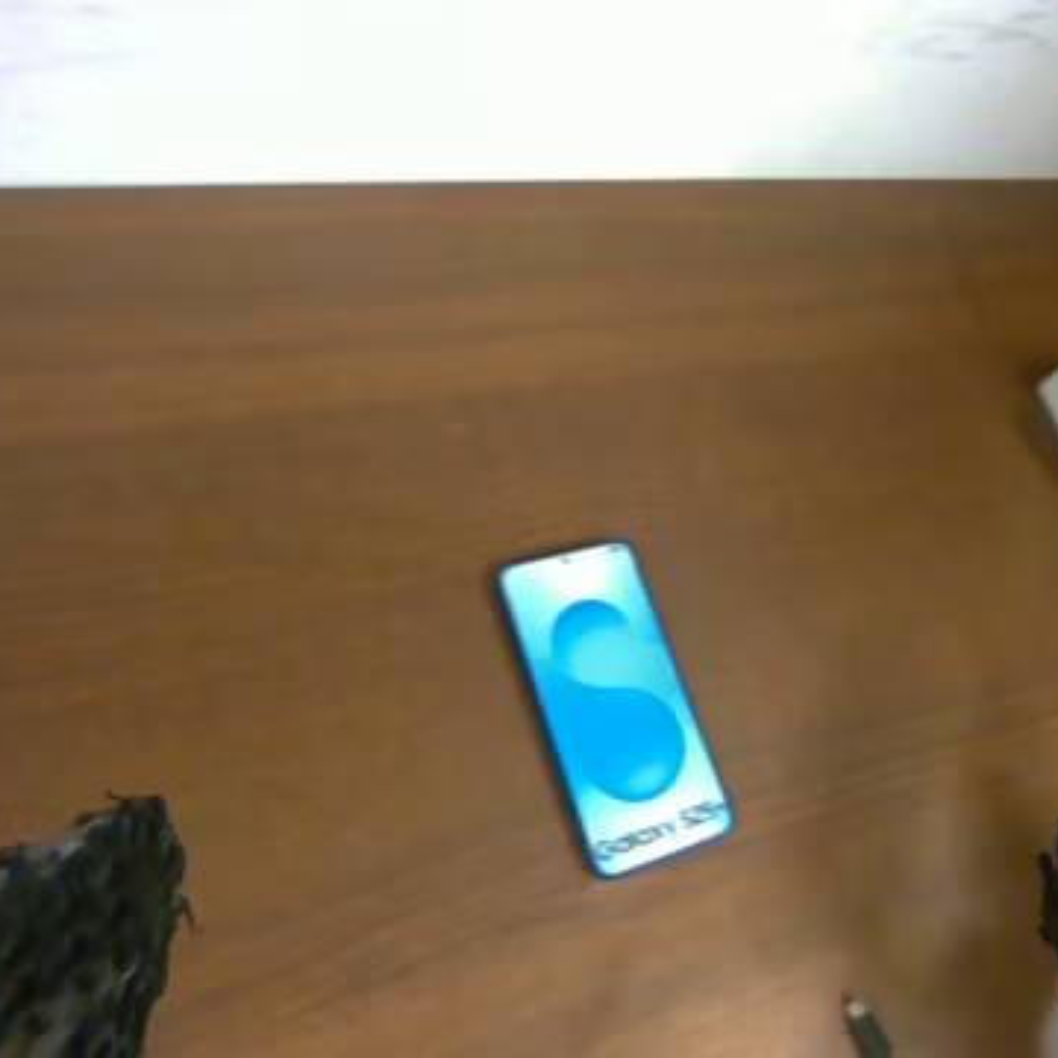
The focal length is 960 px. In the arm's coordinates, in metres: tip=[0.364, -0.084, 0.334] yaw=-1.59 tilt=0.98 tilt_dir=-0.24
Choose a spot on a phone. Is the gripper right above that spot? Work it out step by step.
Phone: at (650, 806)
Spot straight below the gripper: (361, 992)
Gap right in the image ~ 0.122 m
Gap up in the image ~ 0.082 m
Image right, in the arm's axes = (cos(yaw), sin(yaw)) = (cos(-1.59), sin(-1.59)) = (-0.019, -1.000)
Image up, in the arm's axes = (-sin(yaw), cos(yaw)) = (1.000, -0.019)
Move = gap right * image right + gap up * image up = 0.122 * (-0.019, -1.000) + 0.082 * (1.000, -0.019) = (0.080, -0.124) m
New position = tip + move = (0.364, -0.084) + (0.080, -0.124) = (0.444, -0.208) m
Length of the move = sqrt(0.080**2 + (-0.124)**2) = 0.148 m
Lined up (within 0.02 m)? 0.148 >= 0.02, so no
